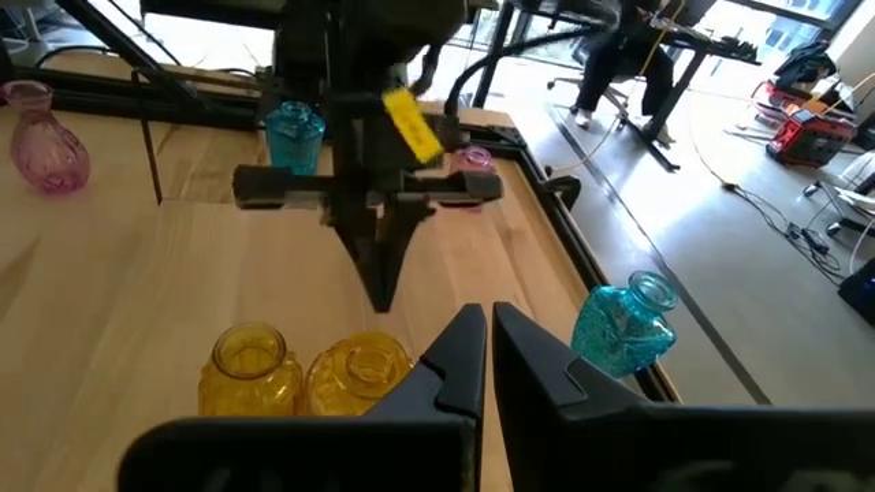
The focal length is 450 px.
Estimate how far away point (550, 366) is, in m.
0.072
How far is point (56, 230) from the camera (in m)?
0.441
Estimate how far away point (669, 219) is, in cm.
257.3
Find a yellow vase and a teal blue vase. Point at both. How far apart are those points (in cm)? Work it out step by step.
Yellow vase: pixel (250, 375), depth: about 22.9 cm
Teal blue vase: pixel (624, 335), depth: about 41.7 cm
Offset across the image: about 26.8 cm
Depth offset = 41.7 - 22.9 = 18.8 cm
Distance = sqrt(offset across the image^2 + depth offset^2) = sqrt(26.8^2 + 18.8^2) = 32.7 cm
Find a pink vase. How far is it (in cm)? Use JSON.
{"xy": [49, 155], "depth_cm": 44.3}
